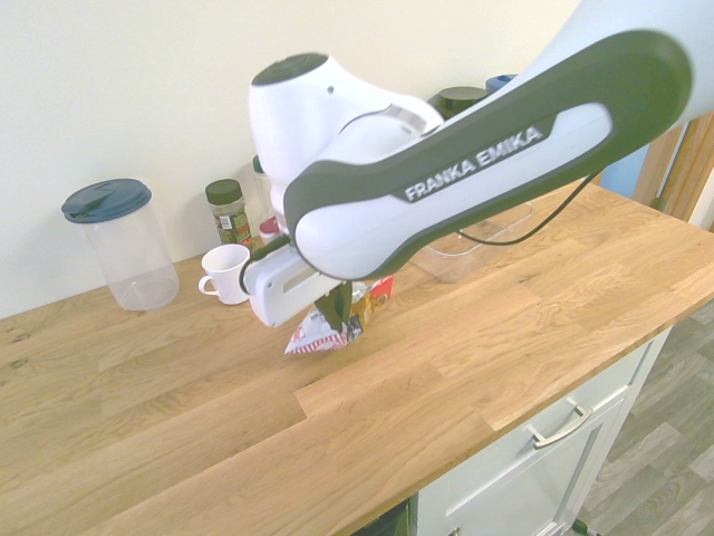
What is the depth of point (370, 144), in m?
0.32
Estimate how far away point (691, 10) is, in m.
0.20
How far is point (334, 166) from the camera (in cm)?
29.5
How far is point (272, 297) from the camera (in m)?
0.46
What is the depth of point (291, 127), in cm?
36.1
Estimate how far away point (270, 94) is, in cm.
35.2
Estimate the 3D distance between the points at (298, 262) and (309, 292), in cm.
4.8
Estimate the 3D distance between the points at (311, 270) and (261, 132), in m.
0.16
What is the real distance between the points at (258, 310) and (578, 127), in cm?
35.5
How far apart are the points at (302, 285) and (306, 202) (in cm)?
19.8
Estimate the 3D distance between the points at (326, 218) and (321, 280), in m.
0.21
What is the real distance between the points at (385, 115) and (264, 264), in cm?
19.4
